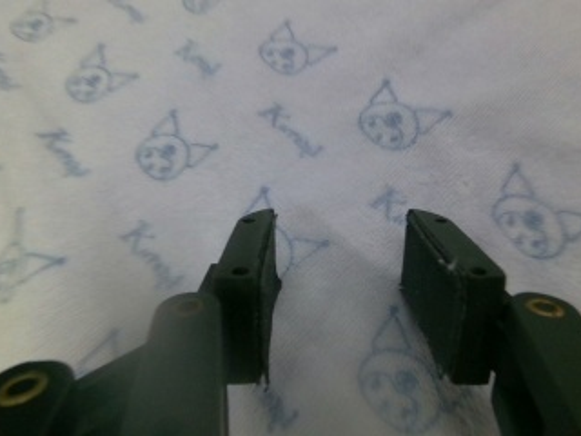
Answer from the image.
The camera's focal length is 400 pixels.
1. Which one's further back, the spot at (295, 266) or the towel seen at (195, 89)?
towel seen at (195, 89)
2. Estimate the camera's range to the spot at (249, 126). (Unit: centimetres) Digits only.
16.6
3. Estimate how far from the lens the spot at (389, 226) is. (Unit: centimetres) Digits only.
11.5
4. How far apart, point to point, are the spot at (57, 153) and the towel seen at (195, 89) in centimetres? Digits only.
6.4
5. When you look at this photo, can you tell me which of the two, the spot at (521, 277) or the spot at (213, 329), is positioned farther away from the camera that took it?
spot at (521, 277)
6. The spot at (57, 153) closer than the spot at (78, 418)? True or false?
False.
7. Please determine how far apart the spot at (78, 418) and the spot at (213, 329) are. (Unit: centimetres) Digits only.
2.1
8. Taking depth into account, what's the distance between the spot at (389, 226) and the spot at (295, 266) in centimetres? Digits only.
3.0
